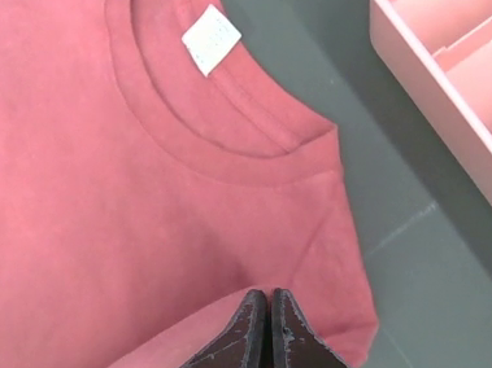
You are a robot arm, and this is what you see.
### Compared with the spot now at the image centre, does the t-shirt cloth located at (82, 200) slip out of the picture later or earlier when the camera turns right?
earlier

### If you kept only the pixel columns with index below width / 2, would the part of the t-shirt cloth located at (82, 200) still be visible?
yes

